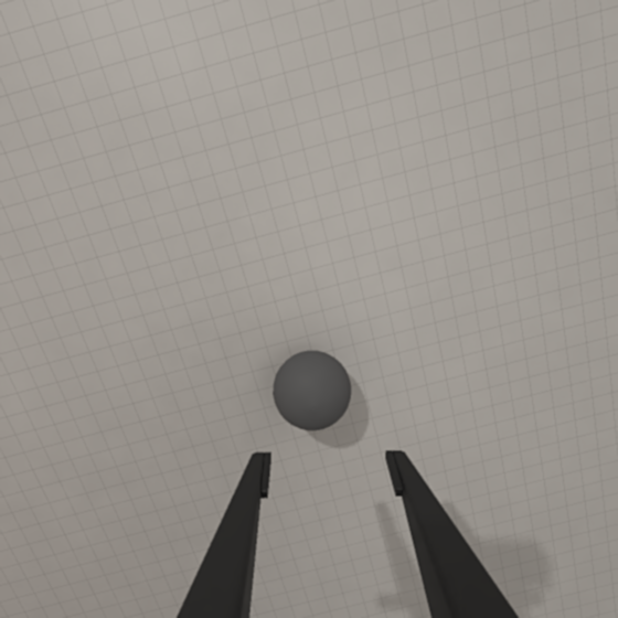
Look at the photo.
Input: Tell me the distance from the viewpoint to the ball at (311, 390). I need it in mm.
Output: 245mm
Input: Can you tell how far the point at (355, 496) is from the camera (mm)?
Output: 326mm
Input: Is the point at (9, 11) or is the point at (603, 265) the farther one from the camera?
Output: the point at (603, 265)
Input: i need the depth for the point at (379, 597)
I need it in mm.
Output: 350mm
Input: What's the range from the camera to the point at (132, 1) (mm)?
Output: 241mm
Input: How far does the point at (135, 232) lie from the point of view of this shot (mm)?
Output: 272mm
